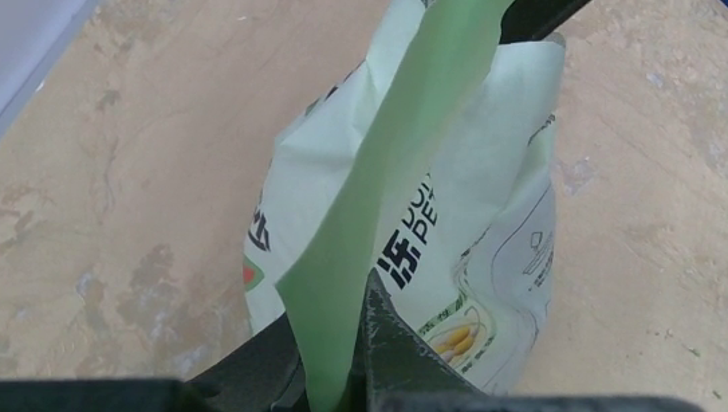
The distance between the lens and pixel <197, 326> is 402mm.
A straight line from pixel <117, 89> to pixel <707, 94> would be 484mm long.
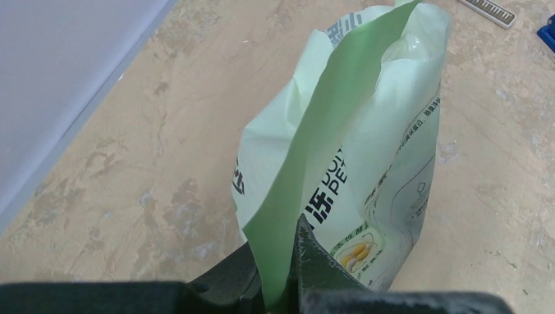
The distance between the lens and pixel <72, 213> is 445mm.
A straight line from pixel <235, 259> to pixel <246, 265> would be 5mm long.
